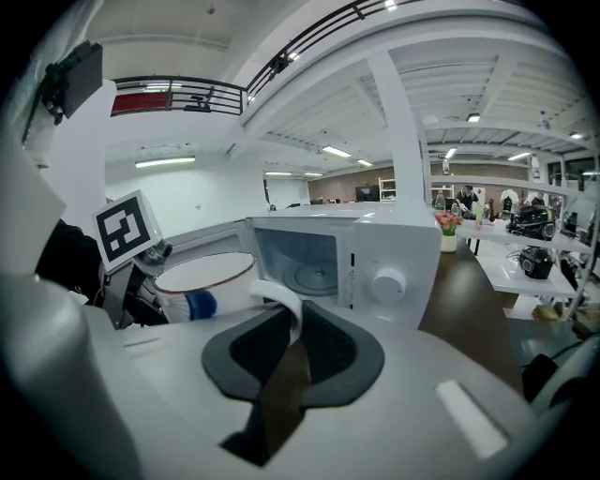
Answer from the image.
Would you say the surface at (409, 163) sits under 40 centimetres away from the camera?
No
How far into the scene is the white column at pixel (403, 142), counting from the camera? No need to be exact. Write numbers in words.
Seventy-seven centimetres
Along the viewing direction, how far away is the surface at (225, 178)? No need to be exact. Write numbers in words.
Three hundred ten centimetres
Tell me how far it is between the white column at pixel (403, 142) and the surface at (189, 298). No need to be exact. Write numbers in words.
One hundred thirty centimetres
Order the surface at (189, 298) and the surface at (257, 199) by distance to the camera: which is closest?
The surface at (189, 298)
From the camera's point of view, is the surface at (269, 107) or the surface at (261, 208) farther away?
The surface at (261, 208)
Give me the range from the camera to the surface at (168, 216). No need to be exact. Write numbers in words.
Two hundred thirty-two centimetres
